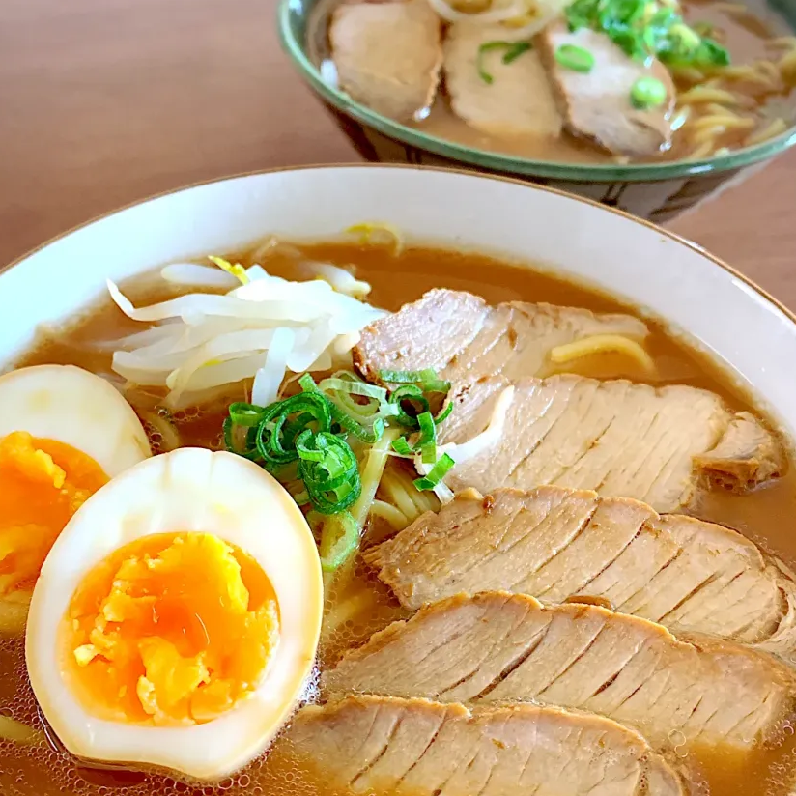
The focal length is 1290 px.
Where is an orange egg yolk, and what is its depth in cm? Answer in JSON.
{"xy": [169, 630], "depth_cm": 21.5}
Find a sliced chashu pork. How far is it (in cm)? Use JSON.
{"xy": [494, 759], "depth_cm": 21.3}
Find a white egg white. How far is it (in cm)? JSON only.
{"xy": [183, 510], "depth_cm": 22.4}
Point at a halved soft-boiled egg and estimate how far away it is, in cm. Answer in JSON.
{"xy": [178, 616], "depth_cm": 21.5}
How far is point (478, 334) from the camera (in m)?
0.28
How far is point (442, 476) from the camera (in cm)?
24.9
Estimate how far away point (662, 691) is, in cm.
21.8
